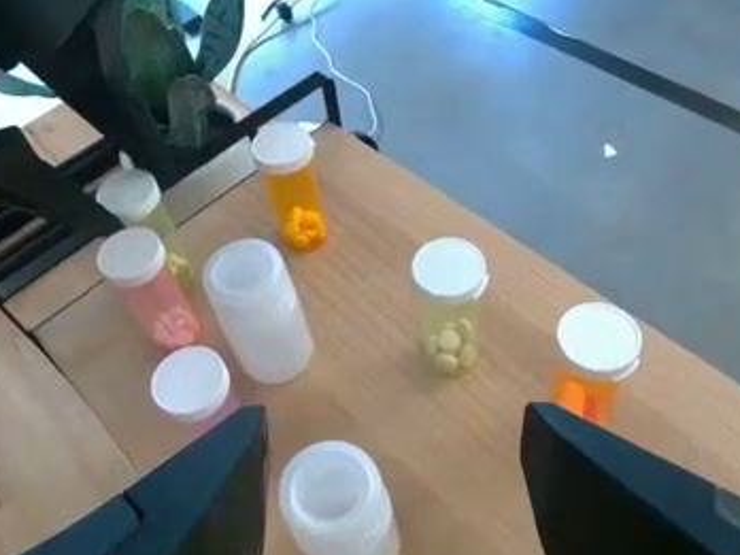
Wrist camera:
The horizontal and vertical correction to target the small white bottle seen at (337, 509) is 1 cm left and 7 cm down.
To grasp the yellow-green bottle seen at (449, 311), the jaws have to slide right.
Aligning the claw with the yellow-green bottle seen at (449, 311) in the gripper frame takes 3 cm right and 3 cm down.
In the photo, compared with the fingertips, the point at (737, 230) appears higher.
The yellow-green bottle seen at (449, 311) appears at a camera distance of 25 cm.
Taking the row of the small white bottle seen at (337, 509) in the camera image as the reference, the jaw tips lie above it.
